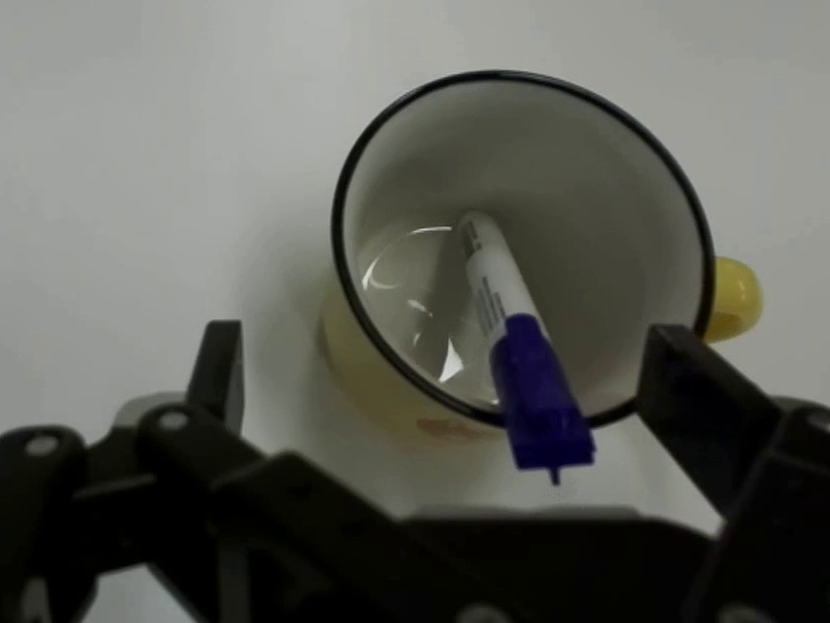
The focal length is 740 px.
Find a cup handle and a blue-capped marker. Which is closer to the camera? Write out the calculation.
Cup handle: pixel (735, 306), depth ≈ 20.1 cm
Blue-capped marker: pixel (551, 442), depth ≈ 14.0 cm
Comparison: 14.0 < 20.1
Answer: blue-capped marker
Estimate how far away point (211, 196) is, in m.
0.275
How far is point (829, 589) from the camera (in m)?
0.075
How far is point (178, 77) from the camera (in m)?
0.292
